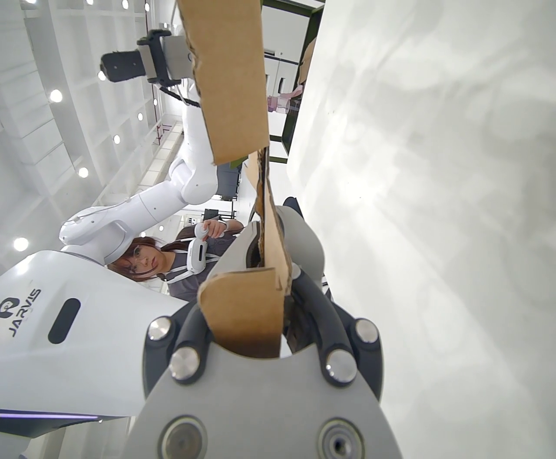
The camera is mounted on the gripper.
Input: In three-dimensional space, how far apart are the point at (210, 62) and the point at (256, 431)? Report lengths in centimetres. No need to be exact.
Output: Measured point to point, the point at (210, 62) and the point at (256, 431) are 10 cm apart.
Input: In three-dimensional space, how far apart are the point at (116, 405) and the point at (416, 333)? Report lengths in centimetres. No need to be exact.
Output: Measured point to point, the point at (116, 405) and the point at (416, 333) are 45 cm apart.
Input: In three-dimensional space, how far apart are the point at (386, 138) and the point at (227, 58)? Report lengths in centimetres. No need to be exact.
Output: Measured point to point, the point at (386, 138) and the point at (227, 58) are 27 cm apart.
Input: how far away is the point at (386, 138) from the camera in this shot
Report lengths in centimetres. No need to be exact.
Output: Relative to the camera, the point at (386, 138) sits at a depth of 27 cm.
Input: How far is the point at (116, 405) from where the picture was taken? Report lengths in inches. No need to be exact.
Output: The camera sees the point at (116, 405) at a depth of 12 in.
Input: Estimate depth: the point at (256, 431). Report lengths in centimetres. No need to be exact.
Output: The point at (256, 431) lies at roughly 4 cm from the camera.
